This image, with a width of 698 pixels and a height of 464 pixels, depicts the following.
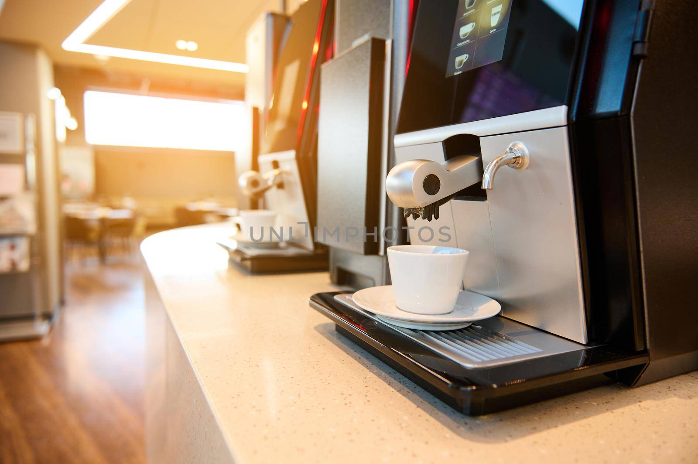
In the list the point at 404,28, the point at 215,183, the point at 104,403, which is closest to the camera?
the point at 404,28

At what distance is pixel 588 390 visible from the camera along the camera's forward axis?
1.49 feet

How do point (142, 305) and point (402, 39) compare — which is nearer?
point (402, 39)

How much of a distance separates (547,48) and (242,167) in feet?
5.03

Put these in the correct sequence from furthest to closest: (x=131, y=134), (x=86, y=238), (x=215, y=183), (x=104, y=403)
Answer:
1. (x=215, y=183)
2. (x=131, y=134)
3. (x=86, y=238)
4. (x=104, y=403)

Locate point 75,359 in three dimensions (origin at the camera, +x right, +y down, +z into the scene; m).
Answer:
(-1.57, 0.73, 2.64)

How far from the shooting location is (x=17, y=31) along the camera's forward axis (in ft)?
10.0

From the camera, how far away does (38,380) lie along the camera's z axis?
92.8 inches

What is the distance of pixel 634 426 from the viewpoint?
39cm

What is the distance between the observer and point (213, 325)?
65 cm

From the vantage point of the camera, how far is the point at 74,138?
8.26 metres

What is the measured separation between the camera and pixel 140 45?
12.0 feet

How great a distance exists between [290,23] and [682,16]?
4.89 feet

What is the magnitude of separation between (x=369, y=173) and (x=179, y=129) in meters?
8.07

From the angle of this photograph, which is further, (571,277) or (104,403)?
(104,403)

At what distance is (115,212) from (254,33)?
5.58 meters

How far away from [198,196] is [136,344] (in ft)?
24.7

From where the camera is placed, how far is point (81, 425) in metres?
1.91

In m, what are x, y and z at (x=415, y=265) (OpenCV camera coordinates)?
(0.07, 0.04, 0.50)

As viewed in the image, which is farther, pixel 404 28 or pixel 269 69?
pixel 269 69

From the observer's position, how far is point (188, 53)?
3930mm

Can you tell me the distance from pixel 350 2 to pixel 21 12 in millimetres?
2772

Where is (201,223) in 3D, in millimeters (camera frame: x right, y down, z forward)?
(-2594, -142, 8070)
